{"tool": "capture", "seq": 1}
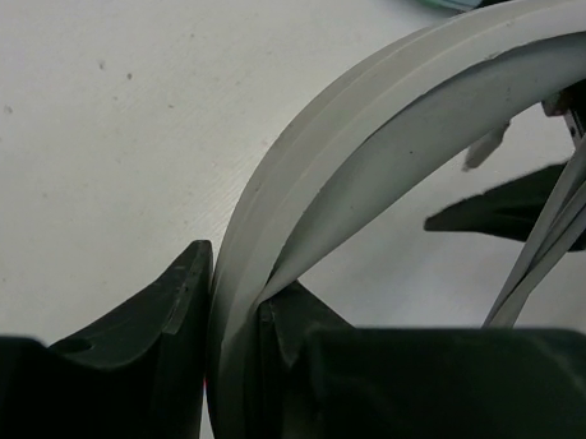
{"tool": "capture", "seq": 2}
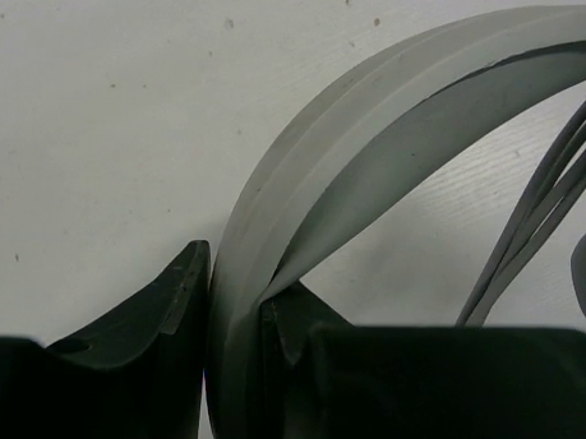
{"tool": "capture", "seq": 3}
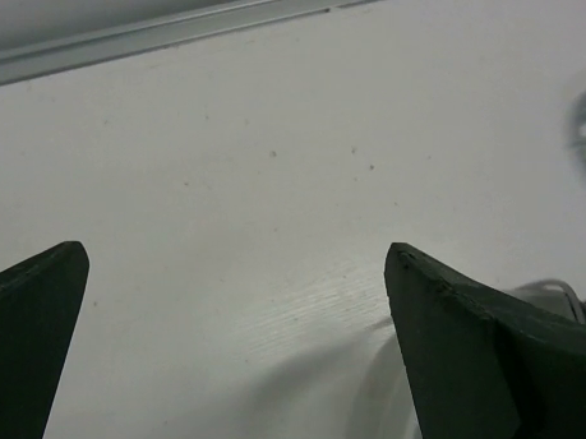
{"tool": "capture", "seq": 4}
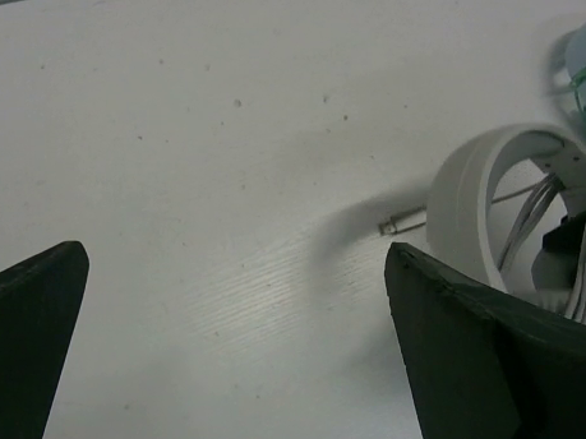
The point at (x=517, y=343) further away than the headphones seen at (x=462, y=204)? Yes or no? No.
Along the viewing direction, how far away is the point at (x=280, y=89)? I'd estimate 483 millimeters.
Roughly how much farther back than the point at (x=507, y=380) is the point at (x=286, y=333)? Something like 340 millimeters.
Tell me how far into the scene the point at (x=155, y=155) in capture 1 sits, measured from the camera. 427 millimeters from the camera.
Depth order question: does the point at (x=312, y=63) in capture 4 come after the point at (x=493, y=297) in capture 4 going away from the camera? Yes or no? Yes.
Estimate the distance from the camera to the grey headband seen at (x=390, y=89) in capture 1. I'd estimate 96 millimeters.
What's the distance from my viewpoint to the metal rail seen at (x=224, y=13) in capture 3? Maybe 594 millimeters.
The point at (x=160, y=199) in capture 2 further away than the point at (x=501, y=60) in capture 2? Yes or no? Yes.
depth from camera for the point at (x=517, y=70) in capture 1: It's about 107 millimeters away.
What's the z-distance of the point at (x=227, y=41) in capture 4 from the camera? The camera is 482 millimeters from the point at (x=227, y=41) in capture 4.
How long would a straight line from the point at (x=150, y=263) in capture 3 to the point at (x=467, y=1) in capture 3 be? My estimate is 524 millimeters.
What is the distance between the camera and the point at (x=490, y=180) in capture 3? 569 millimeters, roughly.
